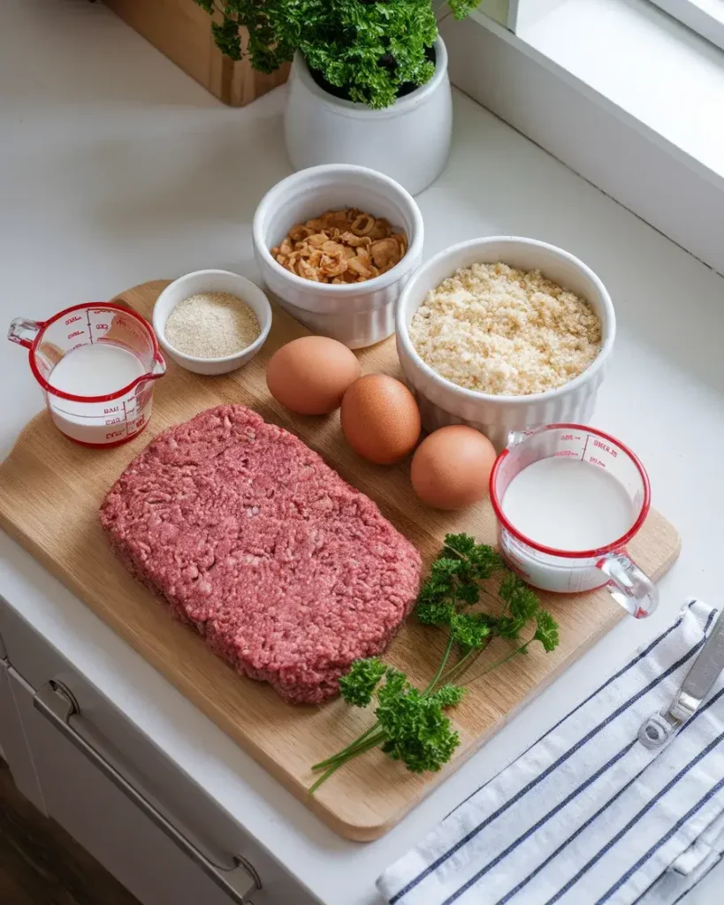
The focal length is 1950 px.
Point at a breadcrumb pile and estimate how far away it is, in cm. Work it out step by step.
Location: (506, 330)
Endpoints: (412, 322), (600, 339)
Apparent span = √((600 - 412)² + (339 - 322)²) = 189 px
Real span ≈ 11.9 cm
Distance = focal length · real span / apparent span = 1950 · 11.9 / 189 = 122.8 cm
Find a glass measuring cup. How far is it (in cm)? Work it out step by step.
Location: (575, 562)
Endpoints: (534, 428), (636, 616)
Apparent span = √((636 - 534)² + (616 - 428)²) = 214 px
Real span ≈ 12.8 cm
Distance = focal length · real span / apparent span = 1950 · 12.8 / 214 = 116.6 cm
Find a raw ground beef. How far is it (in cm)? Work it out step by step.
Location: (263, 550)
Endpoints: (139, 457), (385, 644)
Apparent span = √((385 - 139)² + (644 - 457)²) = 309 px
Real span ≈ 18.5 cm
Distance = focal length · real span / apparent span = 1950 · 18.5 / 309 = 116.7 cm
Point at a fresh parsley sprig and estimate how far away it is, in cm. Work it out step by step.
Location: (465, 639)
Endpoints: (313, 791), (506, 568)
Apparent span = √((506 - 313)² + (791 - 568)²) = 295 px
Real span ≈ 17.4 cm
Distance = focal length · real span / apparent span = 1950 · 17.4 / 295 = 115.0 cm
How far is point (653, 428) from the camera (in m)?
1.282
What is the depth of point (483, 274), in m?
1.252
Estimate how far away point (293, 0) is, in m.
1.246
